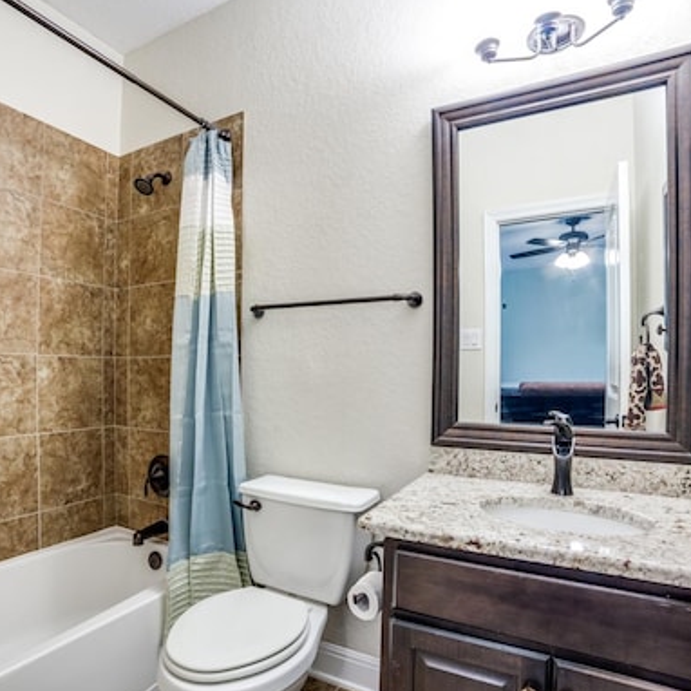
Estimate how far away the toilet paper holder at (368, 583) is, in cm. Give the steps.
Endpoints: (371, 541), (365, 621)
True size ~ 20.6 cm
Apparent size = sqrt((371 - 365)**2 + (621 - 541)**2) = 80 px
Focal length ~ 480 px
Depth = focal length * true size / apparent size = 480 * 20.6 / 80 = 123.6 cm
